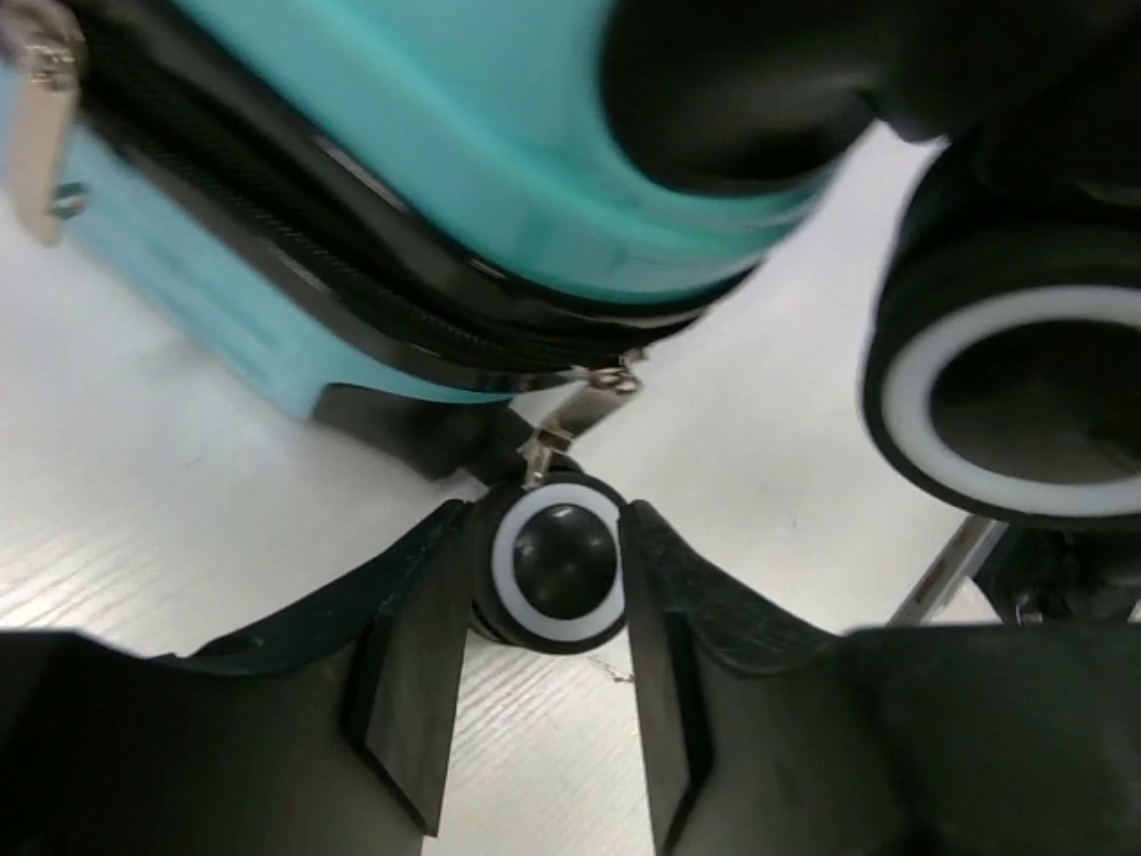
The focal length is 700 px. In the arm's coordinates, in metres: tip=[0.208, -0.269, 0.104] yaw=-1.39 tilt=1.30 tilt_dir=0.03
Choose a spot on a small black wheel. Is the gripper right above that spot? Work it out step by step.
Small black wheel: at (557, 575)
Spot straight below the gripper: (482, 551)
Error right in the picture ≈ 0.021 m
Error up in the picture ≈ -0.005 m
Picture right, in the arm's axes = (cos(yaw), sin(yaw)) = (cos(-1.39), sin(-1.39)) = (0.180, -0.984)
Picture up, in the arm's axes = (-sin(yaw), cos(yaw)) = (0.984, 0.180)
Move = error right × picture right + error up × picture up = 0.021 × (0.180, -0.984) + (-0.005) × (0.984, 0.180) = (-0.001, -0.022) m
Target = tip + move = (0.208, -0.269) + (-0.001, -0.022) = (0.207, -0.291) m
Length of the move = √((-0.001)² + (-0.022)²) = 0.022 m
Lined up (within 0.02 m)? 0.022 ≥ 0.02, so no
